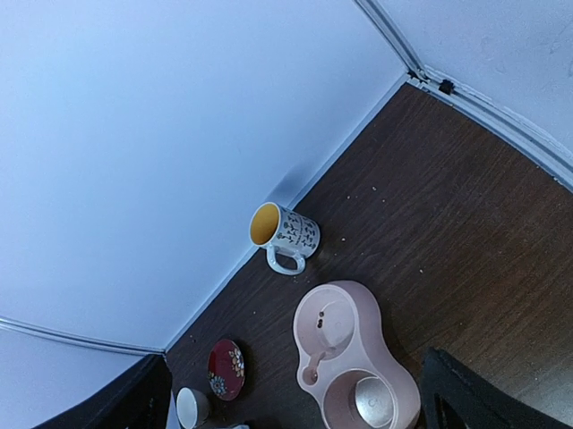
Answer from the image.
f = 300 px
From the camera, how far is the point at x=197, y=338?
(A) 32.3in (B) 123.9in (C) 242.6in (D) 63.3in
A
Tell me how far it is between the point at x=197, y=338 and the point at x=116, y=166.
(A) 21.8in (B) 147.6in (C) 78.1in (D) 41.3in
A
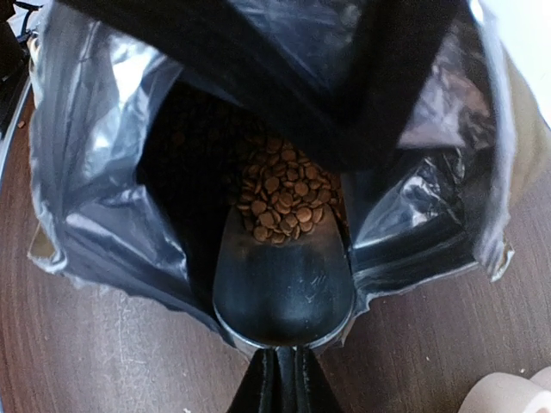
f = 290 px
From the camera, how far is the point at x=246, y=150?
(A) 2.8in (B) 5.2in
B
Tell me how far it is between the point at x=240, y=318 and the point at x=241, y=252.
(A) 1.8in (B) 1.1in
B
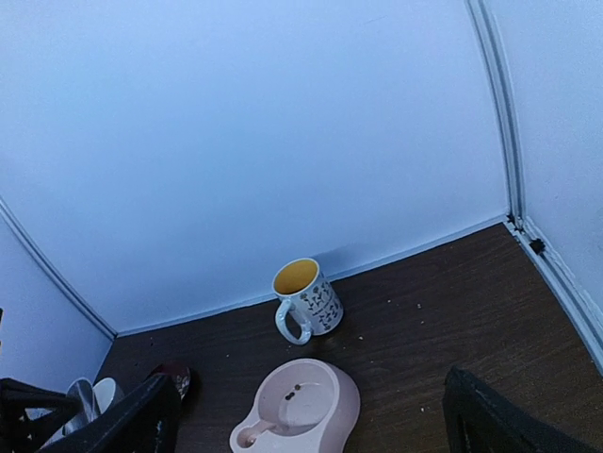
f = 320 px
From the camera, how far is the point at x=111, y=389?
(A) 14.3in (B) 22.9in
B
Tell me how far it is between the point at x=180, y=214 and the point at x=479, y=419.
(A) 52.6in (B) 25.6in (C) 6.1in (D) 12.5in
B
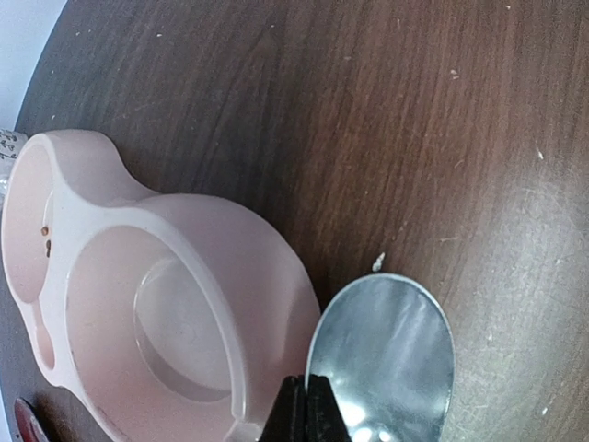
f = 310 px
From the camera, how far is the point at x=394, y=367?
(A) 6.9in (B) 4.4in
B
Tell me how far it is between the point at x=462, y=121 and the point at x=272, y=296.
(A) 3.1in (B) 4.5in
B
